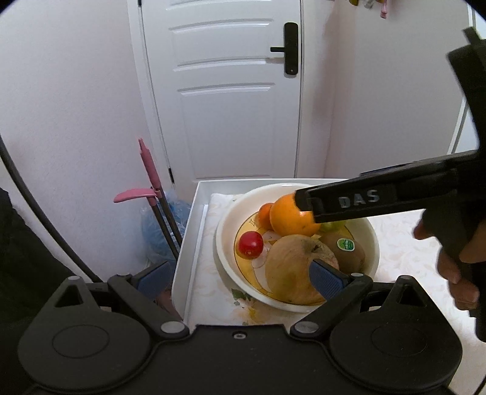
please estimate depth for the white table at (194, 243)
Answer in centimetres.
27.1 centimetres

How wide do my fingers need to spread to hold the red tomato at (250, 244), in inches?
1.2 inches

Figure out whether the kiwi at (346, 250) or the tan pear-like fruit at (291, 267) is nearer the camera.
the tan pear-like fruit

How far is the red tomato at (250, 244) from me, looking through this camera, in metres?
0.257 metres

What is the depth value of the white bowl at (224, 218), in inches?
11.0 inches

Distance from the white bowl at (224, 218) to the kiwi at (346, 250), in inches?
5.9 inches

